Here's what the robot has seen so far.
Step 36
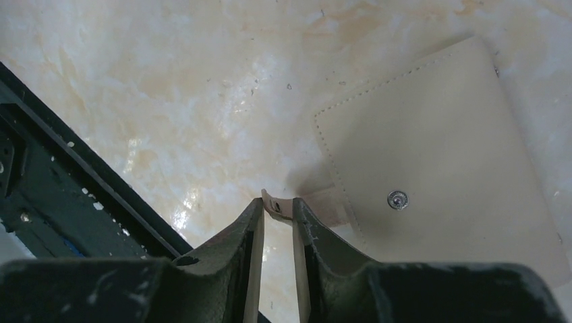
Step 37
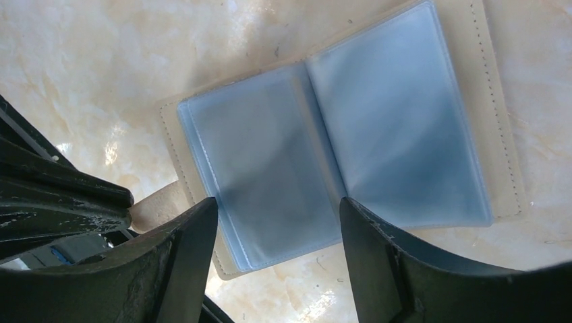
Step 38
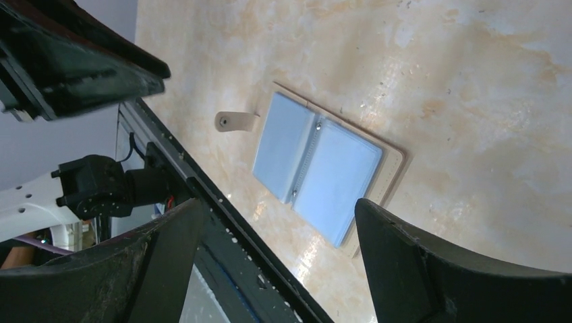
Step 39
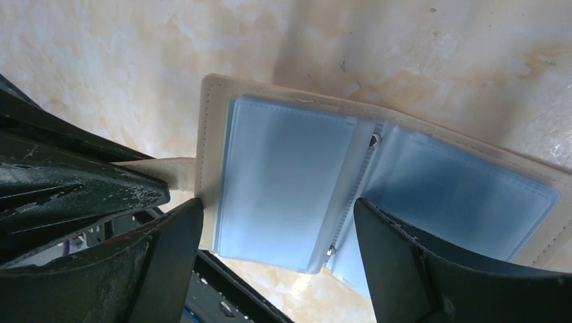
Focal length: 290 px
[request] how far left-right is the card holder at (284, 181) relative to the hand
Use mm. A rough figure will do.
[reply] The lateral offset of the card holder at (284, 181) from the gripper fingertips is 3 mm to the right.
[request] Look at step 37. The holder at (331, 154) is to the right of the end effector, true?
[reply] yep
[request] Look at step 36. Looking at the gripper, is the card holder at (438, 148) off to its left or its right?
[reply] To line up with the card holder at (438, 148), the gripper must shift right.
